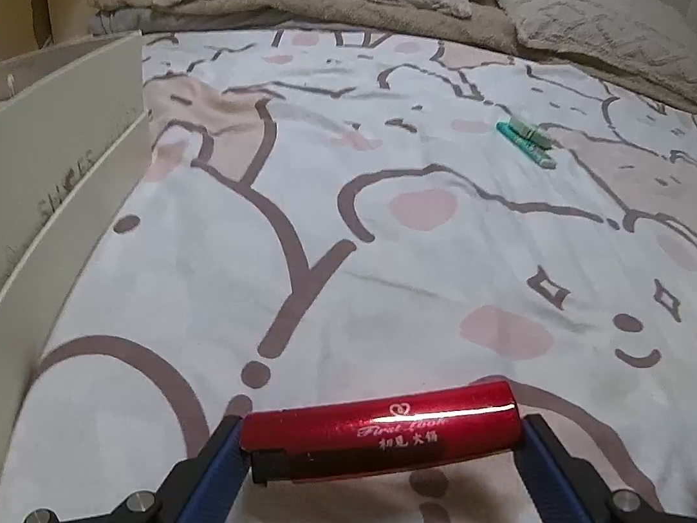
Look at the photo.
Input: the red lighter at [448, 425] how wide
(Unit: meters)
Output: 0.021
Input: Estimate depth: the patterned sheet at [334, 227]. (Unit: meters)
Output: 0.226
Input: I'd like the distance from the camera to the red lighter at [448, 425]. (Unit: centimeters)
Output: 10.4
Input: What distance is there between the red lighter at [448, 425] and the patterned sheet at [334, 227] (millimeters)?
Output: 153
